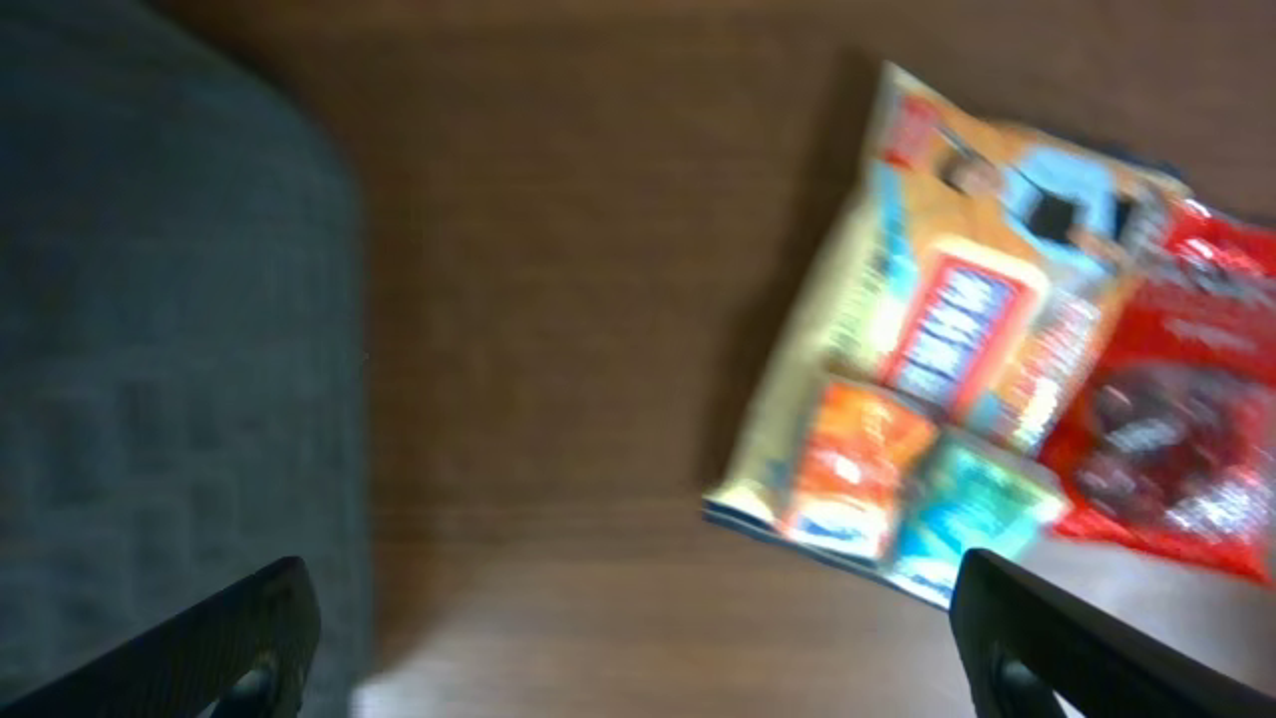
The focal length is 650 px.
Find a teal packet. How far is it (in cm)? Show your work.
Location: (985, 505)
Opposite edges: (939, 604), (1006, 453)
Apparent size = √((1006 − 939)² + (604 − 453)²) = 165 px
Physical size ≈ 7.5 cm
Distance = focal length × physical size / apparent size = 650 × 7.5 / 165 = 29.5 cm
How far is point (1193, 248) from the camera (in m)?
0.287
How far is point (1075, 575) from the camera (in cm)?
33.1
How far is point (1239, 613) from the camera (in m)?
0.327
